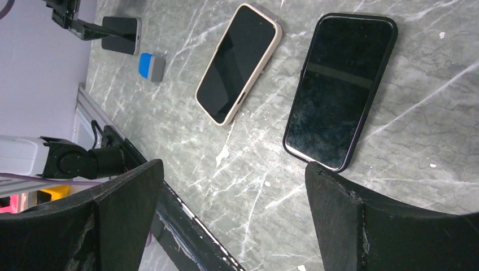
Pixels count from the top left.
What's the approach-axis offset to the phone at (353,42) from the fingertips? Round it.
13 cm
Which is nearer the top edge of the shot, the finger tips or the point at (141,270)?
The finger tips
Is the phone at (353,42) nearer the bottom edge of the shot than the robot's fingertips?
No
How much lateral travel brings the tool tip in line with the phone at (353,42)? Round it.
Right: 11 cm
